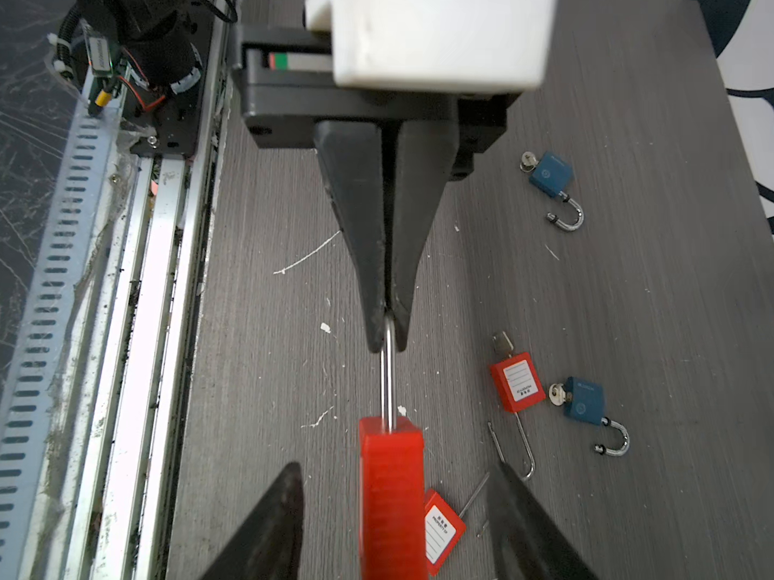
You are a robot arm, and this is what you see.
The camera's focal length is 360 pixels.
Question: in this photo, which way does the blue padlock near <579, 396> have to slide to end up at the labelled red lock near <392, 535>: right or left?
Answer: left

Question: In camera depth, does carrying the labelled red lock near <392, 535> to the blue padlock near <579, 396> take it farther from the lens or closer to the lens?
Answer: farther

